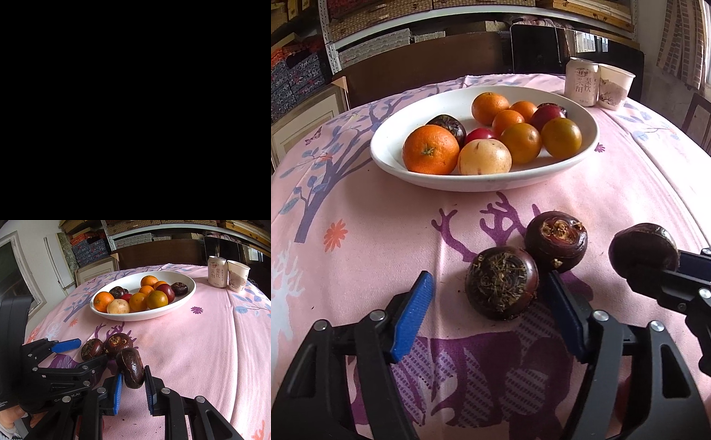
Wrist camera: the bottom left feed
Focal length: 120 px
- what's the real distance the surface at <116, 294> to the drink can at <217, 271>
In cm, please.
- Approx. 27.9 cm.
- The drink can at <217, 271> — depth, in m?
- Approx. 0.228 m.
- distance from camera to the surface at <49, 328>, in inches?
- Approx. 11.9 in.
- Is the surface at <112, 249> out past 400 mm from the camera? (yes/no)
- Yes.
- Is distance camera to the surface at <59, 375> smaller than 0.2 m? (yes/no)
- Yes.
